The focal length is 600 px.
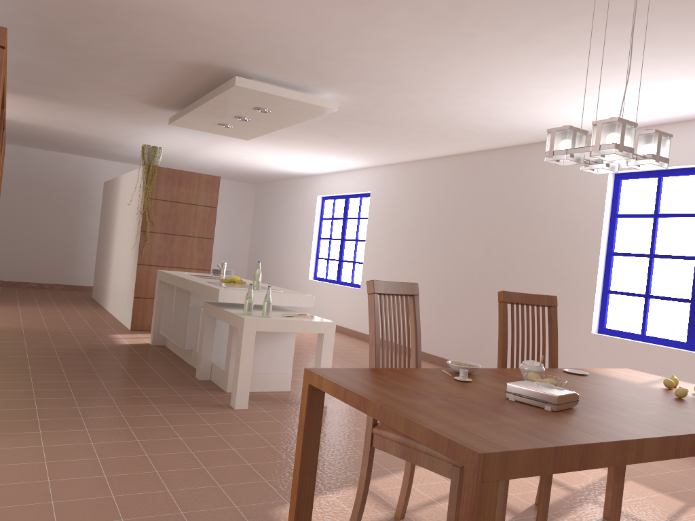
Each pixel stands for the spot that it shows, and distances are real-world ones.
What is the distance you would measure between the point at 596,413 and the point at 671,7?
2110mm

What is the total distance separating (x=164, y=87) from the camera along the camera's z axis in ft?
17.9

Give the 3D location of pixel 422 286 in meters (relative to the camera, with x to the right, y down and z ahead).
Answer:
(0.93, 0.33, 7.49)

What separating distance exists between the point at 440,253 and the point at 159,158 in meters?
3.57

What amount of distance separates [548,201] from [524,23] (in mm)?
2904

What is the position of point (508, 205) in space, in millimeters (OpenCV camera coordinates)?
(1691, -583, 6343)

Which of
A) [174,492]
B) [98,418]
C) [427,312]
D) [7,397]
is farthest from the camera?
[427,312]

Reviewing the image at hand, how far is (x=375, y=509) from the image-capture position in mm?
2777

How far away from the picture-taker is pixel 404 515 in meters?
2.70

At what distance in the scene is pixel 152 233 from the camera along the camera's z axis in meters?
7.27

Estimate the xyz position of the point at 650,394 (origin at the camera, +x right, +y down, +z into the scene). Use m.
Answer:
(1.17, 0.52, 2.33)

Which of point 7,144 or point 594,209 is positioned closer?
point 594,209

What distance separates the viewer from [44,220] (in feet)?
35.8

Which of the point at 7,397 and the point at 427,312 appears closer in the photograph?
the point at 7,397

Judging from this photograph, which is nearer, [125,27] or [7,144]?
[125,27]

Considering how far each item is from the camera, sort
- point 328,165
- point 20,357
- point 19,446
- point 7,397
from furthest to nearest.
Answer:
1. point 328,165
2. point 20,357
3. point 7,397
4. point 19,446

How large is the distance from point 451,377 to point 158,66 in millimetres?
3756

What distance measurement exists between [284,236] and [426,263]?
14.6 feet

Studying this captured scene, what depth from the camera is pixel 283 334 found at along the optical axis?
4892 mm

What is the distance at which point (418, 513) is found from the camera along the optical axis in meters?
2.78

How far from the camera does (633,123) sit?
2.04m

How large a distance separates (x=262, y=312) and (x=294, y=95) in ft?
5.78

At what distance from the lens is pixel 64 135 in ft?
29.1
